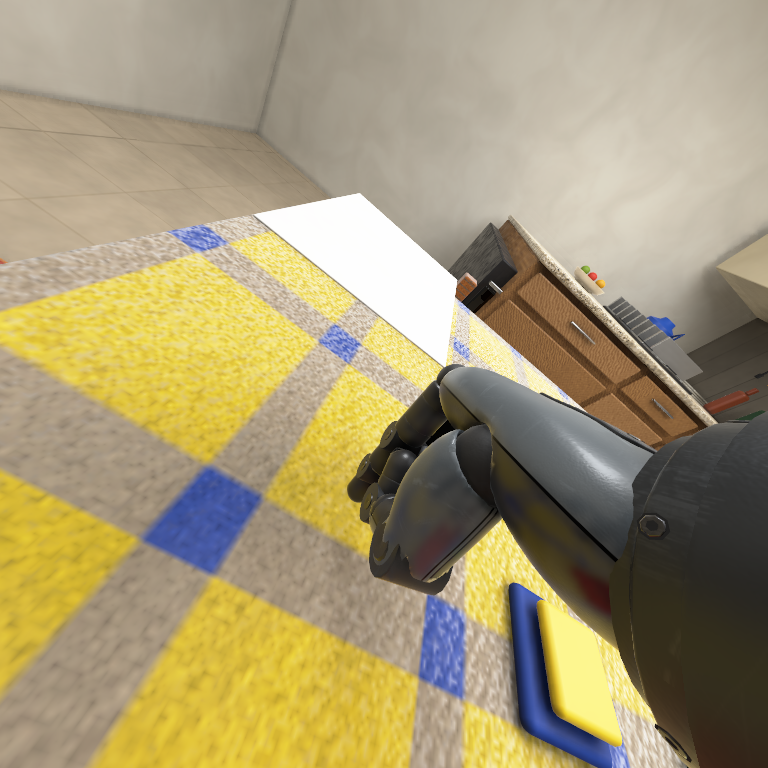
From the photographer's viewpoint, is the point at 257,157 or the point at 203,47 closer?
the point at 203,47

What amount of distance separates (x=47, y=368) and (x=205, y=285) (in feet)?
0.38

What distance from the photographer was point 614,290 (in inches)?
104.08

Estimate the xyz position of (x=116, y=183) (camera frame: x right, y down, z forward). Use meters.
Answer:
(-1.200, -0.899, 1.264)

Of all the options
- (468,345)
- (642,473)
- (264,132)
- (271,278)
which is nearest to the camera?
(642,473)

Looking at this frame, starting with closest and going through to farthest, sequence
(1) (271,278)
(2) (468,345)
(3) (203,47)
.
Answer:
(1) (271,278)
(2) (468,345)
(3) (203,47)

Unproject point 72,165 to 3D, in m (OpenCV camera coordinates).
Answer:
(-1.304, -0.915, 1.180)

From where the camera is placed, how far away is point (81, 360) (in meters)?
0.15

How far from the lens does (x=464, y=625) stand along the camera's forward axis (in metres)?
0.19

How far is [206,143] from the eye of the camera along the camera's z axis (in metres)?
1.95

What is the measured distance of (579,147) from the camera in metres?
2.15

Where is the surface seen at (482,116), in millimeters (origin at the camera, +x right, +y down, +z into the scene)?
(762, -2069, 2179)

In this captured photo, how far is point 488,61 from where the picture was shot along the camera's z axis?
2009mm

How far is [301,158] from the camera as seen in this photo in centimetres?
263.0

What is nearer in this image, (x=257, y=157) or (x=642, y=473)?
(x=642, y=473)

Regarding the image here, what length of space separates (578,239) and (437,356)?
2.93 meters

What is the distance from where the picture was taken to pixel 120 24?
1.38 meters

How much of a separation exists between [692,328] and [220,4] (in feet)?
14.41

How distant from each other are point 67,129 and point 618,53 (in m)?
3.20

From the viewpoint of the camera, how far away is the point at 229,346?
0.684 ft

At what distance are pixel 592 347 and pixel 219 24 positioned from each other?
2.95 metres

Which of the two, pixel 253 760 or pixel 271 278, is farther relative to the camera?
pixel 271 278

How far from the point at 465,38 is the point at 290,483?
312.8cm
